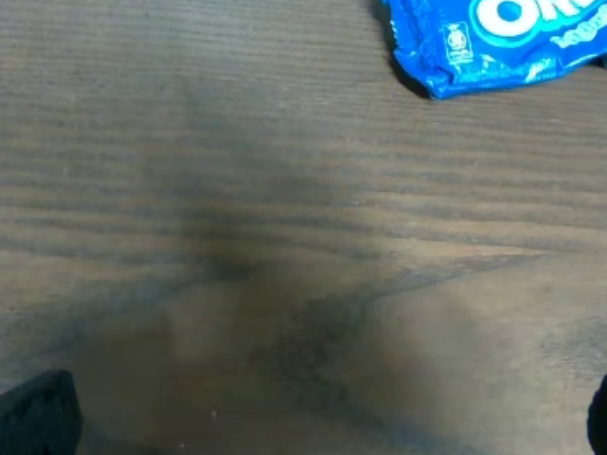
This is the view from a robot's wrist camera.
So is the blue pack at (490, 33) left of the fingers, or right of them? With respect to the fingers, the blue pack at (490, 33) is located on the right.
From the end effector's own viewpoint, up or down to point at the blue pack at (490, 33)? In the wrist camera frame, the gripper points at the blue pack at (490, 33) by going up.
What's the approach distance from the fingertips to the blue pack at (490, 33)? Only counting the approach direction, the blue pack at (490, 33) is forward of the fingertip plane by 155 mm.
